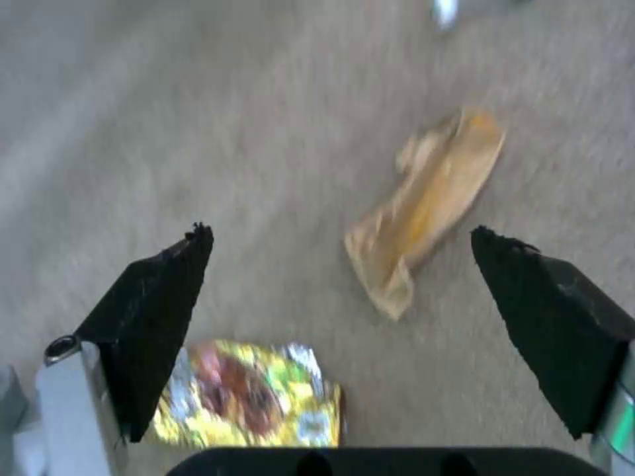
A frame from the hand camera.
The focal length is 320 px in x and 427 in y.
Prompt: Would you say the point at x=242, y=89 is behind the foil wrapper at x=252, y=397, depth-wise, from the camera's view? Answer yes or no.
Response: yes

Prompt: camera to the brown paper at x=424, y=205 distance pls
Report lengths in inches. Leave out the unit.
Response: 11.2

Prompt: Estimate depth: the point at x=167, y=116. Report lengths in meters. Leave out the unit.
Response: 0.399

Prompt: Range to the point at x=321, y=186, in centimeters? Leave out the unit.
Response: 34.5

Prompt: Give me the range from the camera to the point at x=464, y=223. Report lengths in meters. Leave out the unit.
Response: 0.313

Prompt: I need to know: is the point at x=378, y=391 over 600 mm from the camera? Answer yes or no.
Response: no

